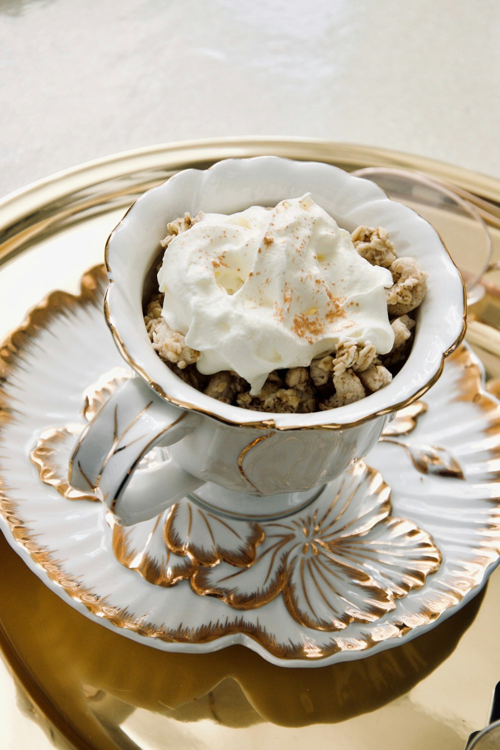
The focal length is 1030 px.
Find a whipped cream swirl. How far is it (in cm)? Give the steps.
Pixel: (270, 290)
Opposite edges: (160, 286), (383, 295)
Apparent size = √((383 − 160)² + (295 − 286)²) = 223 px
Real size ≈ 5.9 cm
Depth = focal length × real size ÷ apparent size = 1030 × 5.9 ÷ 223 = 27.3 cm
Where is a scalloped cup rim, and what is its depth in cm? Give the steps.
Pixel: (266, 192)
Opposite edges: (107, 246), (464, 306)
Apparent size = √((464 − 107)² + (306 − 246)²) = 362 px
Real size ≈ 10.0 cm
Depth = focal length × real size ÷ apparent size = 1030 × 10.0 ÷ 362 = 28.5 cm
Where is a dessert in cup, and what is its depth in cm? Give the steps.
Pixel: (261, 352)
Opposite edges: (100, 496), (399, 205)
Apparent size = √((399 − 100)² + (496 − 205)²) = 417 px
Real size ≈ 11.1 cm
Depth = focal length × real size ÷ apparent size = 1030 × 11.1 ÷ 417 = 27.4 cm
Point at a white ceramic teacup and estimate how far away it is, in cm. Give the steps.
Pixel: (232, 433)
Opposite edges: (118, 517), (384, 196)
Apparent size = √((384 − 118)² + (517 − 196)²) = 417 px
Real size ≈ 11.2 cm
Depth = focal length × real size ÷ apparent size = 1030 × 11.2 ÷ 417 = 27.7 cm
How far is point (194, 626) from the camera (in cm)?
28.2
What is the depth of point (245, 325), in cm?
26.1
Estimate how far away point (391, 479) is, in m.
0.32
